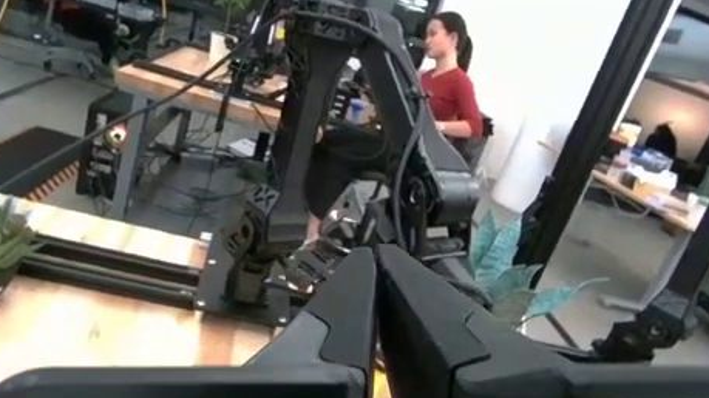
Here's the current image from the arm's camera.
In camera coordinates, the spot at (37,79) has a depth of three hundred seventy-nine centimetres.
Judging by eye, the spot at (424,377) is seven centimetres from the camera.
The spot at (448,2) lies at roughly four hundred four centimetres from the camera.
The camera is separated from the spot at (563,82) by three hundred eighty-seven centimetres.
